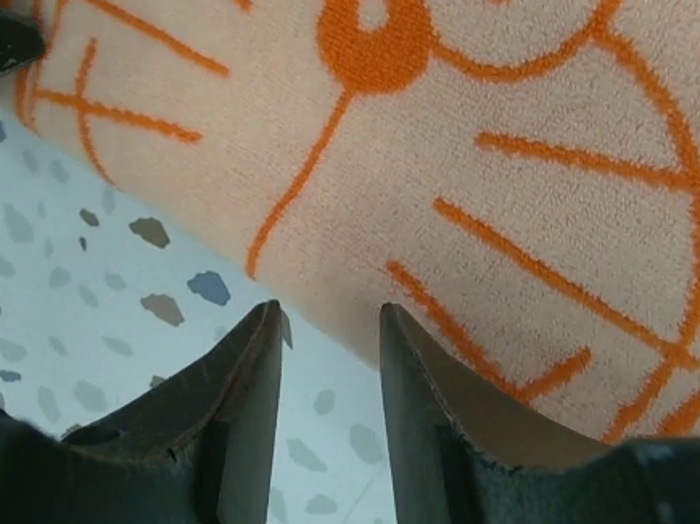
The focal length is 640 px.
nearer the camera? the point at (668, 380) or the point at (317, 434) the point at (668, 380)
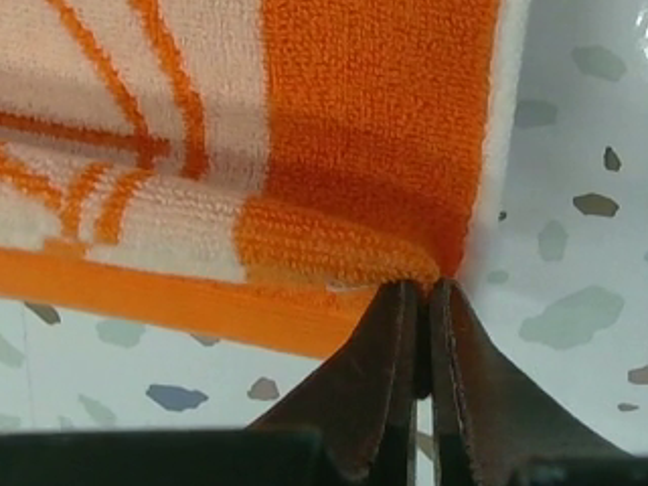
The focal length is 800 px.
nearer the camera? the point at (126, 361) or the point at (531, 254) the point at (531, 254)
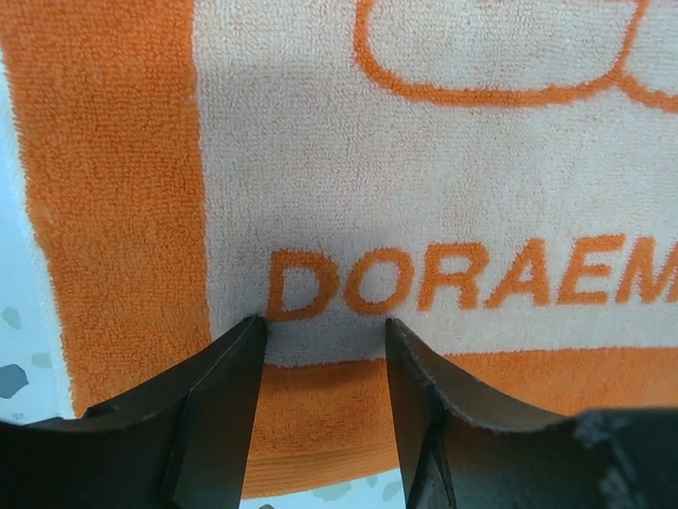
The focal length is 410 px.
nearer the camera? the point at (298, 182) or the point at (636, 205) the point at (298, 182)
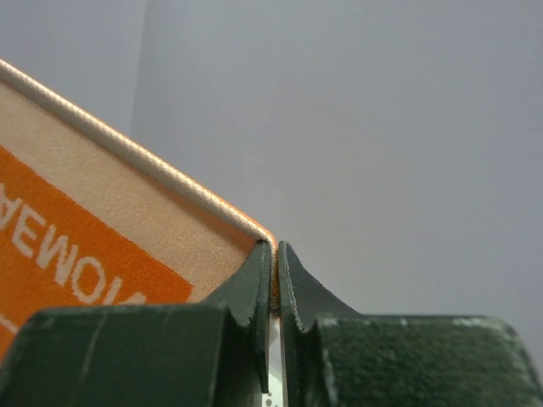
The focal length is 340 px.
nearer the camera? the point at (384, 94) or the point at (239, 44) the point at (384, 94)
